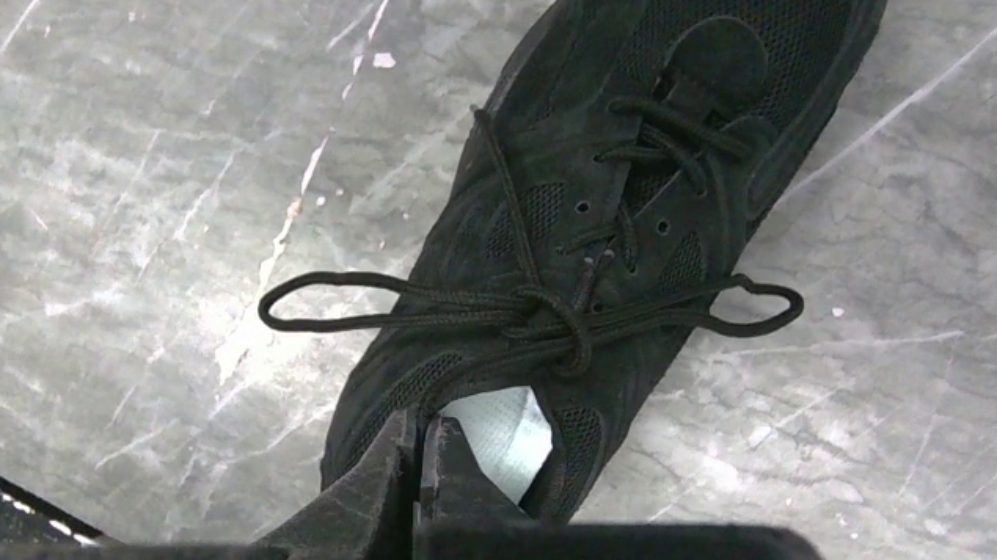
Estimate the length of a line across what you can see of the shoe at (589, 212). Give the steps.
Physical span ≈ 10.3 cm
Opposite edges: (484, 108), (707, 329)
Span in the image = sqrt((707 - 484)^2 + (329 - 108)^2) = 314 px
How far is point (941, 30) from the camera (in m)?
0.239
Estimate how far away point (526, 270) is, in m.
0.186
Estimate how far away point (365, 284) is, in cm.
27.4
